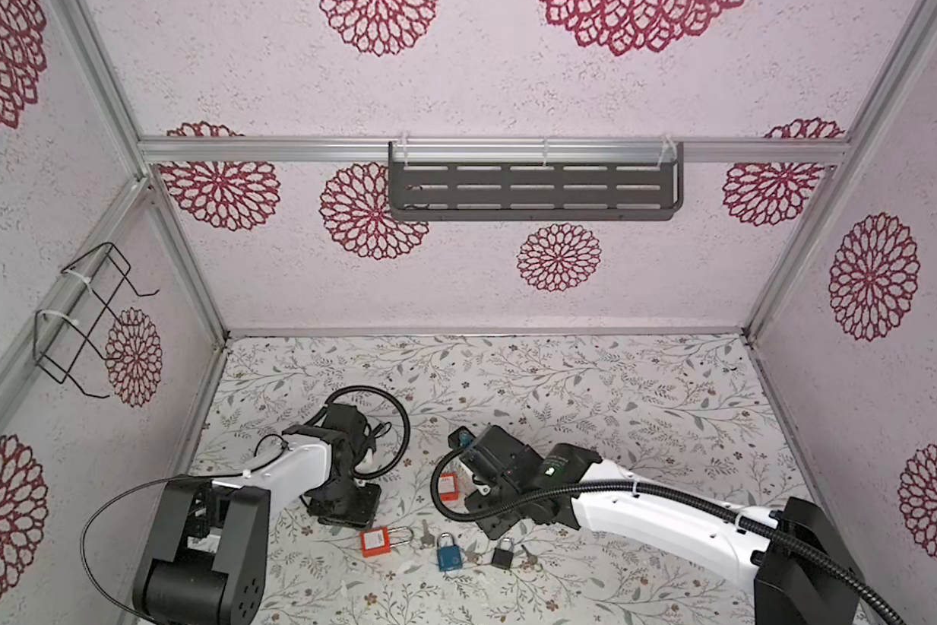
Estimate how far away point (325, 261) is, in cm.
113.9
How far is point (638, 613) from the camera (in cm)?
86.3
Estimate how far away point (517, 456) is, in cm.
65.2
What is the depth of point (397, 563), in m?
0.915
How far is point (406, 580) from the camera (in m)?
0.897
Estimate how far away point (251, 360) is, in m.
1.187
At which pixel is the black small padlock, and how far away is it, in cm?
(504, 559), 91.5 cm
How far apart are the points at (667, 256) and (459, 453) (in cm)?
72.7
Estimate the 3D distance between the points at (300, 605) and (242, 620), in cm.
40.2
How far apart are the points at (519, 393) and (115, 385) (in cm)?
71.0
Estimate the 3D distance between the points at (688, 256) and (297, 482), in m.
0.905
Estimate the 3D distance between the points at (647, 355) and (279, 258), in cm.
78.6
